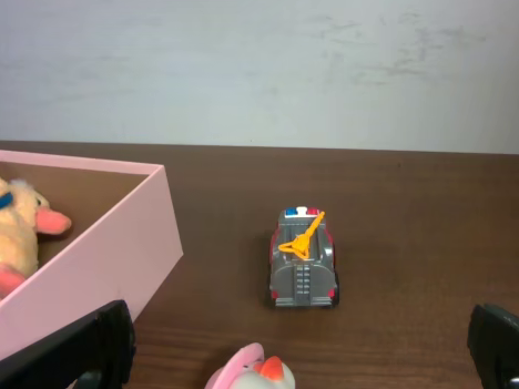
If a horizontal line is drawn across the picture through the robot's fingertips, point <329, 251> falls above it.
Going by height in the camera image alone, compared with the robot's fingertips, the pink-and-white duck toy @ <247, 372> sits lower.
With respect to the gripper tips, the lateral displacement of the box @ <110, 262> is 14 cm left.
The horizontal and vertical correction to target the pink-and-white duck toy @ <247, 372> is 4 cm left and 12 cm down.
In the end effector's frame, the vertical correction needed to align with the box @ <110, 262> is 9 cm down.
